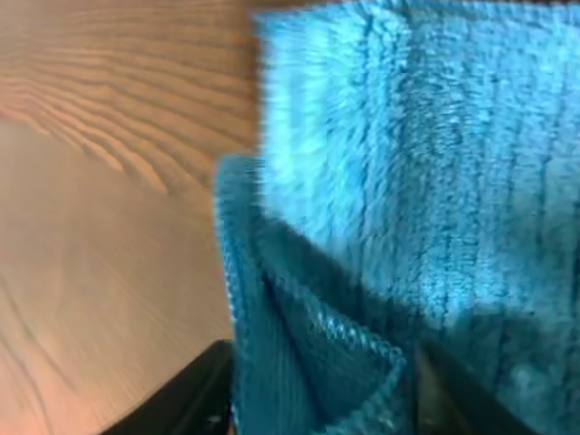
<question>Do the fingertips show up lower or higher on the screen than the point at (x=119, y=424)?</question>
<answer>higher</answer>
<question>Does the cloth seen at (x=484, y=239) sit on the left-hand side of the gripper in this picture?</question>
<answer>no</answer>
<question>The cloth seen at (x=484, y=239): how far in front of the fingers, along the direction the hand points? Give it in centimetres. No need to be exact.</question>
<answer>3 centimetres</answer>
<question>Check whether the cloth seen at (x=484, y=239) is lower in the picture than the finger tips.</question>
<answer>no</answer>
